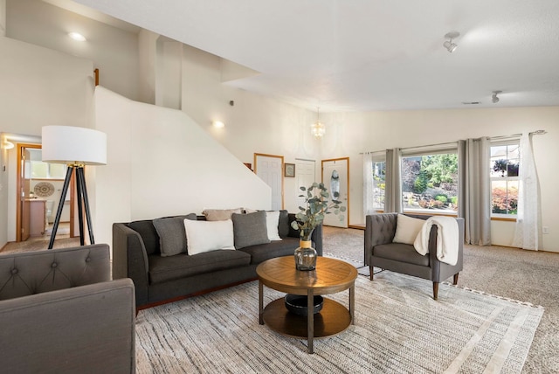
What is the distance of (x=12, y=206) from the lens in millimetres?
5289

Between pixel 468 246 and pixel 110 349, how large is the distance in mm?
5956

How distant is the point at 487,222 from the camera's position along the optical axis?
16.9 feet

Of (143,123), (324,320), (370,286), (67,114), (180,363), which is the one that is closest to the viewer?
(180,363)

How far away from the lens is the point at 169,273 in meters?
2.42

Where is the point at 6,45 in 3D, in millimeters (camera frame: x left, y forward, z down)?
(4534, 4418, -2358)

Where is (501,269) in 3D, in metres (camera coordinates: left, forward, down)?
(-3.07, 3.67, 1.14)

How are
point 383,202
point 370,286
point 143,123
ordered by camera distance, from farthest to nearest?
point 383,202 > point 143,123 > point 370,286

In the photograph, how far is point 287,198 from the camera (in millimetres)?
7230

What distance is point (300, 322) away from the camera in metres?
2.10

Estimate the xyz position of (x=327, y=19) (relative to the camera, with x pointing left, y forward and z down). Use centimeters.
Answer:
(-48, 267, -168)

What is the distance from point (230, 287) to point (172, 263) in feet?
2.55

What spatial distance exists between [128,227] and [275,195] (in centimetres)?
443

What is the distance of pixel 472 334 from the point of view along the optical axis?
2.06m

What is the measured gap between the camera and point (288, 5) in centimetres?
248

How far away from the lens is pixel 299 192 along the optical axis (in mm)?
7543

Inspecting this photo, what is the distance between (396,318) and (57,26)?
7.55 meters

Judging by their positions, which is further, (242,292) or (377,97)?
(377,97)

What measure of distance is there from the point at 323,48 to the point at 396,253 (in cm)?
259

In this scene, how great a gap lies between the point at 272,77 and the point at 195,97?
1.86m

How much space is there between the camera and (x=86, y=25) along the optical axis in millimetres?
5562

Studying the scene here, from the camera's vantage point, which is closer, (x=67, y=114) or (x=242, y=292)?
(x=242, y=292)
